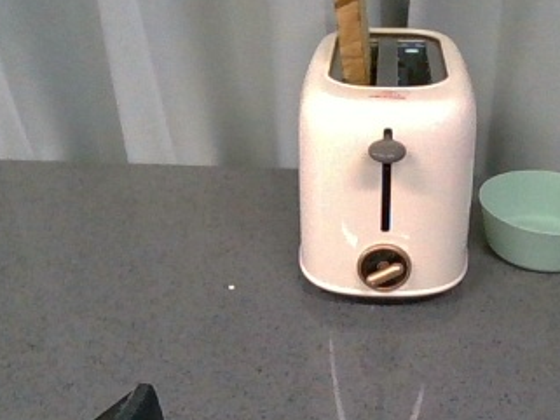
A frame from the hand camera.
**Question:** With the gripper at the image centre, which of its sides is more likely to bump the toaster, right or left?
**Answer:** Right.

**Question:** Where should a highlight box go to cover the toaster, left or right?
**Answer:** Right.

